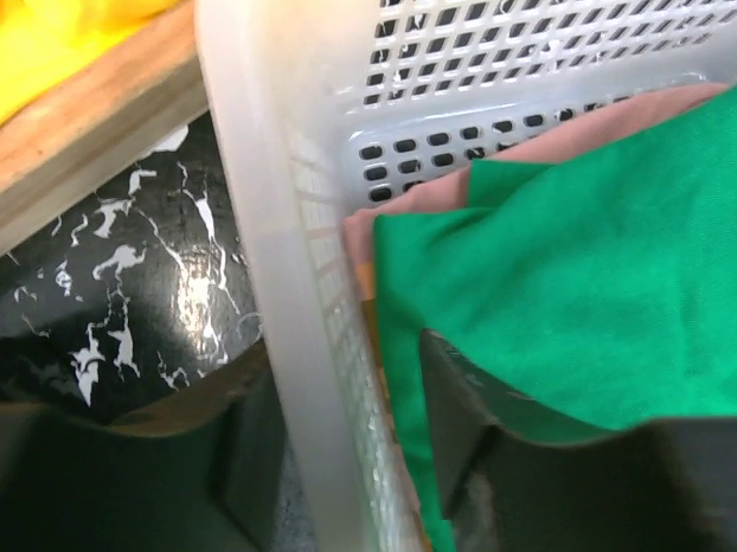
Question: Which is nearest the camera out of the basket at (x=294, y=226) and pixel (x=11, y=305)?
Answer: The basket at (x=294, y=226).

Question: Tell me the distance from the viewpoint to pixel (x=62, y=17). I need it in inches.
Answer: Approx. 5.5in.

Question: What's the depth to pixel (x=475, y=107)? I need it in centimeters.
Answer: Approx. 21.1cm.

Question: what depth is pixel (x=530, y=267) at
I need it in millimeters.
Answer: Approx. 156mm.

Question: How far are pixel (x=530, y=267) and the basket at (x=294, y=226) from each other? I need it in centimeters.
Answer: Approx. 8.9cm.

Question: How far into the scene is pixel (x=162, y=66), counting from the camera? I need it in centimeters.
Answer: Approx. 14.7cm.

